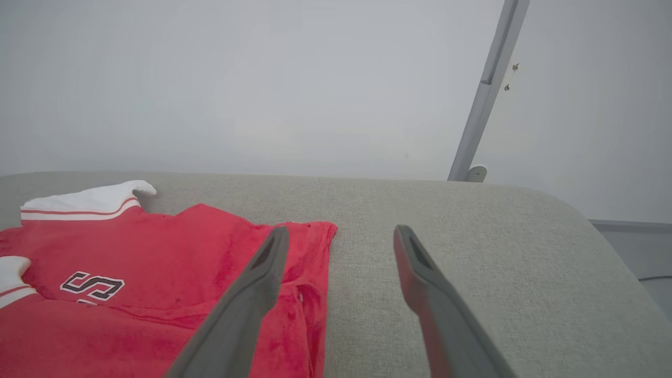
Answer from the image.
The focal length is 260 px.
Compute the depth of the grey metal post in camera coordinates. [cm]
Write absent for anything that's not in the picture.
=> 53.0 cm.
